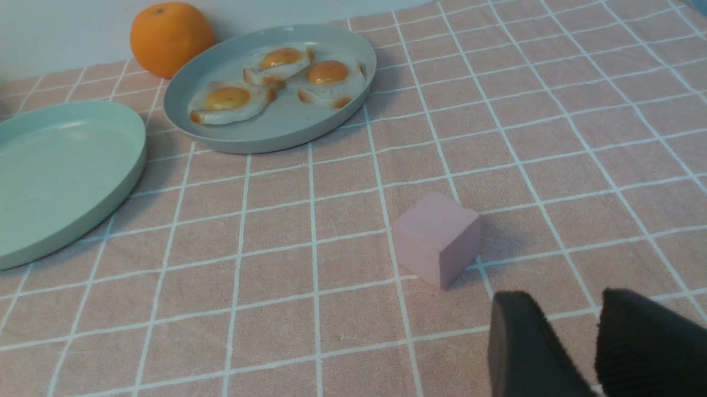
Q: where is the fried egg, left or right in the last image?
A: left
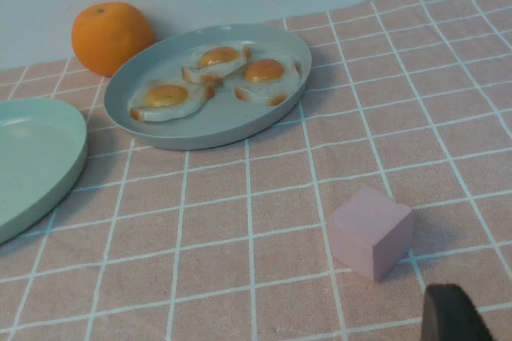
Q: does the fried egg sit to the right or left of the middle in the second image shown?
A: left
